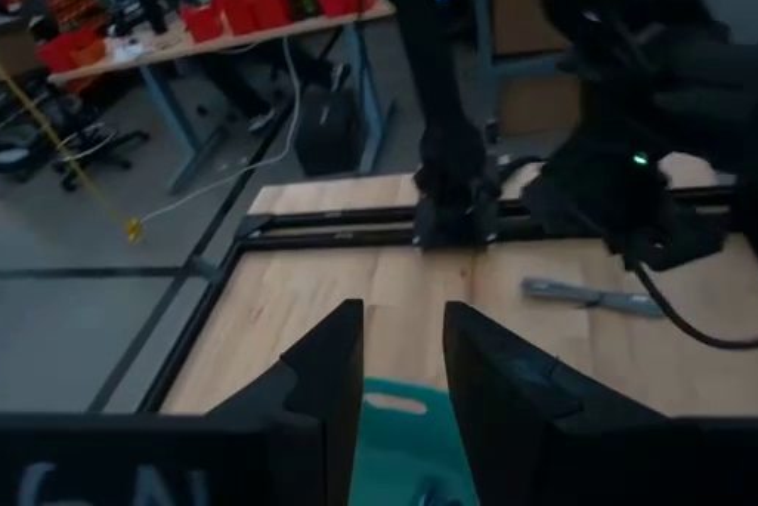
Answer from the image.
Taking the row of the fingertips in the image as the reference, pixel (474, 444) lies below it.
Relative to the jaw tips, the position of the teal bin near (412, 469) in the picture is lower.
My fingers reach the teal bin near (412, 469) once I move 3.4 cm right, 32.7 cm down and 28.2 cm forward.
